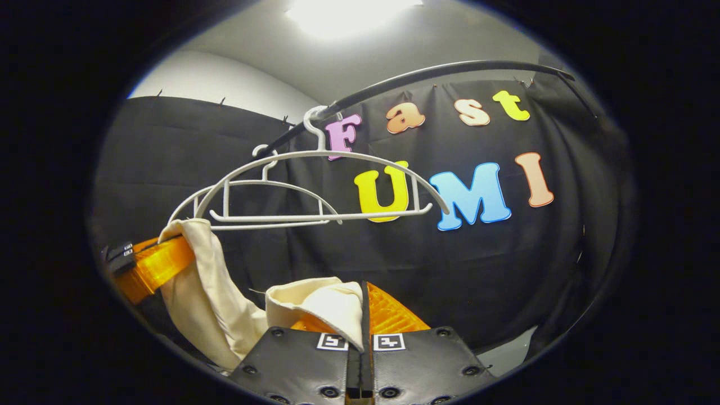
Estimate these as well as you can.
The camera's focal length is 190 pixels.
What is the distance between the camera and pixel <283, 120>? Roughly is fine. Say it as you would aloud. one hundred twenty-six centimetres
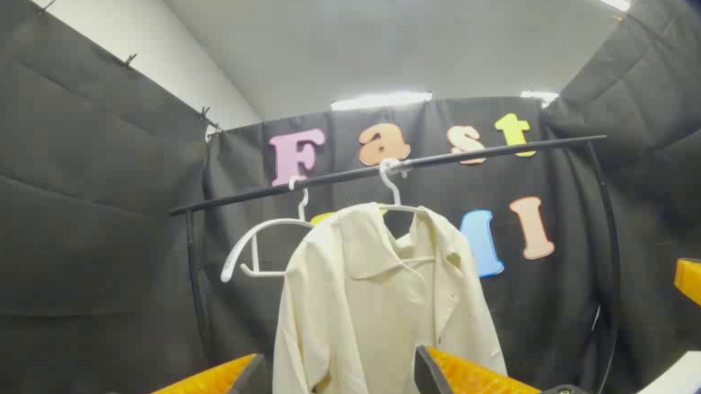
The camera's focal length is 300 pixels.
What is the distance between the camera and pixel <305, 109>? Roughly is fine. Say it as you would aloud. two hundred eighty-four centimetres
